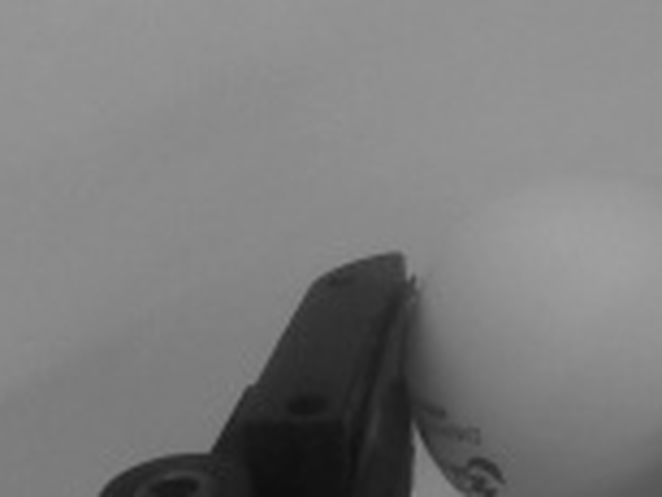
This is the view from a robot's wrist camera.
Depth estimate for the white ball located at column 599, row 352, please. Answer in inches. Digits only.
2.7
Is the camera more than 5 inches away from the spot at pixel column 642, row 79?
Yes
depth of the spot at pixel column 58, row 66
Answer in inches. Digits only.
8.4
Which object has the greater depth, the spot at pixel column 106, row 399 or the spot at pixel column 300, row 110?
spot at pixel column 300, row 110
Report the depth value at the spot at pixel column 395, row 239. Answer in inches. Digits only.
7.5
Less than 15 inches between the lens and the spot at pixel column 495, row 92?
Yes
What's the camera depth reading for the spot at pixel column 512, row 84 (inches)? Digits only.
8.5
